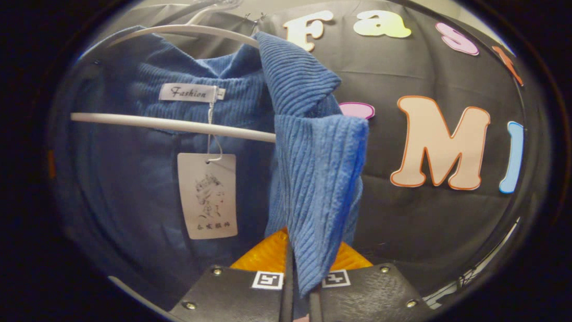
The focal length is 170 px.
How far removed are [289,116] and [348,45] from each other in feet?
2.067

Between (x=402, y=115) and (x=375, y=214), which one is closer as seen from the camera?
(x=402, y=115)

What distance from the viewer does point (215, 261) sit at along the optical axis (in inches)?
4.75

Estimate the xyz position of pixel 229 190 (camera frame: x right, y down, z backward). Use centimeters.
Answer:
(-4.4, 2.6, -12.2)

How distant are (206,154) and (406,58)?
635 millimetres

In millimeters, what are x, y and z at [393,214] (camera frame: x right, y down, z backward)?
(343, 203, -433)

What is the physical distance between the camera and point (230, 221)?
12.6cm

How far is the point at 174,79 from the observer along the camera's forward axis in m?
0.095

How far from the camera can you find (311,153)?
85 millimetres

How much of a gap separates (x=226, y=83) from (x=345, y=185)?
4.83 inches

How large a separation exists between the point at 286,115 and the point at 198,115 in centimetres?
6.6

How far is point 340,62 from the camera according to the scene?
1.561 ft

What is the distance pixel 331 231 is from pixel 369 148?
1.527ft

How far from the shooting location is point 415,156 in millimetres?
376

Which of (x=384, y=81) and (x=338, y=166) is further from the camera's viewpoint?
(x=384, y=81)

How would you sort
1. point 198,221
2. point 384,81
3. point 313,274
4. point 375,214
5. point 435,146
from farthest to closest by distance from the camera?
point 375,214 > point 384,81 > point 435,146 > point 198,221 > point 313,274

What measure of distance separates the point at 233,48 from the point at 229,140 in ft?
2.950

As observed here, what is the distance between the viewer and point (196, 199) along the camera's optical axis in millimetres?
108

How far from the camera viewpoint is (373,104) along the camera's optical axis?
43.4 centimetres

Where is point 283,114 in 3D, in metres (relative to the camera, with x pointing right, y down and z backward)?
(-0.002, -0.032, -0.098)

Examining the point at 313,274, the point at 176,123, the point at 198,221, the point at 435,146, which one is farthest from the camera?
the point at 435,146

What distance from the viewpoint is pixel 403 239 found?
0.406 metres

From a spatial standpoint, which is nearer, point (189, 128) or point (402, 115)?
point (189, 128)
